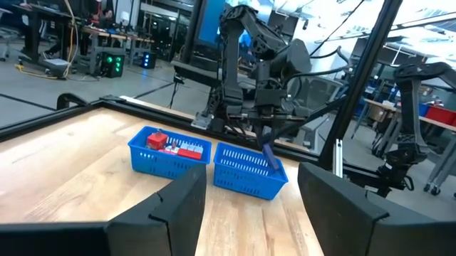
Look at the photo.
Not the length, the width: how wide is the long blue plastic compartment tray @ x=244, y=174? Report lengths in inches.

5.5

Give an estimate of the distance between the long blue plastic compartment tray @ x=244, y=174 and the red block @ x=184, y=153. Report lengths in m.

0.121

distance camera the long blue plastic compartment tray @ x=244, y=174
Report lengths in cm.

43.0

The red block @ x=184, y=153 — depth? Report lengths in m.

0.439

